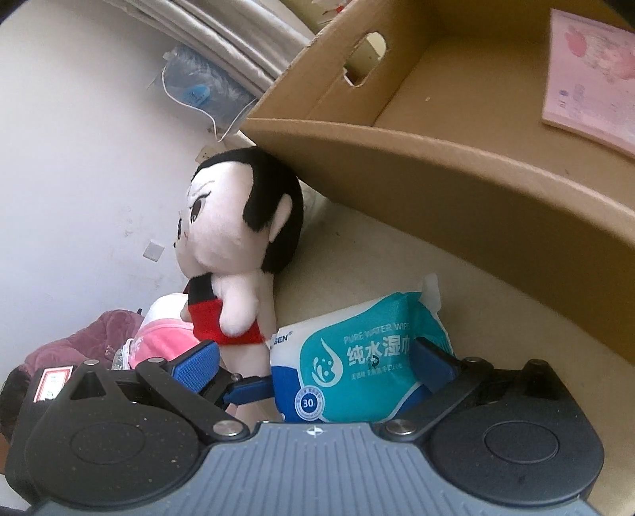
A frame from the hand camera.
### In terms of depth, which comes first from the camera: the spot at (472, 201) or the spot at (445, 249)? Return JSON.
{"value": "spot at (472, 201)"}

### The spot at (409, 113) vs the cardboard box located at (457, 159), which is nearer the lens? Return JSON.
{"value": "cardboard box located at (457, 159)"}

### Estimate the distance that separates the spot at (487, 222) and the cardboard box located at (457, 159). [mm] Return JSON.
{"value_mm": 34}

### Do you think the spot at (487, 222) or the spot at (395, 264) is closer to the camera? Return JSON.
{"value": "spot at (487, 222)"}

